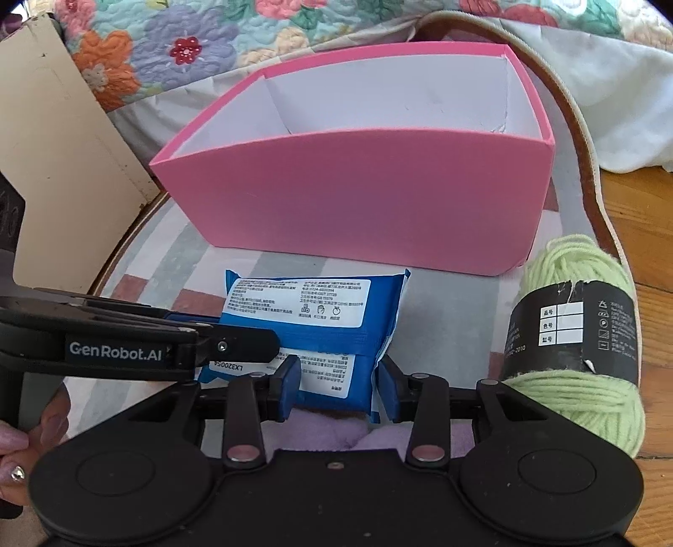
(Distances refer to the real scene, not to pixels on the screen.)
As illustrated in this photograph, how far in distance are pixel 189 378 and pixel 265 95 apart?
0.351 m

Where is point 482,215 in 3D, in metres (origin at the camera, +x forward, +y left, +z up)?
(0.157, -0.081, 0.042)

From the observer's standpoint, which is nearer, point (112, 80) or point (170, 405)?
point (170, 405)

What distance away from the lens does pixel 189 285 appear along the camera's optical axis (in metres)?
0.278

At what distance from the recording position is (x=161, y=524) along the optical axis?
0.034m

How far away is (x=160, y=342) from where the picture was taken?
0.319ft

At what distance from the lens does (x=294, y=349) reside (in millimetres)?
162

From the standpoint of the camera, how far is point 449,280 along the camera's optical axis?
0.209 m

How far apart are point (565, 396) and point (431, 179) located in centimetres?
12.0

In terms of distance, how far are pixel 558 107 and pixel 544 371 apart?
28.3 centimetres

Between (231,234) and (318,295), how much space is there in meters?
0.137

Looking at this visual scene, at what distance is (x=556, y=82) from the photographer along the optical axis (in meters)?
0.196

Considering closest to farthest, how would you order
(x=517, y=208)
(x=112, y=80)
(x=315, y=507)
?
(x=315, y=507), (x=517, y=208), (x=112, y=80)

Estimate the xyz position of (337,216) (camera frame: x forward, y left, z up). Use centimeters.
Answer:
(20.1, -0.1, 4.9)

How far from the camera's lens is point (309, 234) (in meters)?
0.229

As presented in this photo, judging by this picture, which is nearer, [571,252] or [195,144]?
[571,252]

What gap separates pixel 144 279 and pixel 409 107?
1.171 feet

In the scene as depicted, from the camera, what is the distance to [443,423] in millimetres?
66

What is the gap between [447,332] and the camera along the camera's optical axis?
0.621 ft

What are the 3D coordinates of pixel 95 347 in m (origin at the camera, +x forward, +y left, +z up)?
(0.077, 0.076, -0.018)

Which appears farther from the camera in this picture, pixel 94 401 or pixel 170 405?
pixel 94 401

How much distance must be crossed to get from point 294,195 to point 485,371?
163mm

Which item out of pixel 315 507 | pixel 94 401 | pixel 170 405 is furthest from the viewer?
pixel 94 401
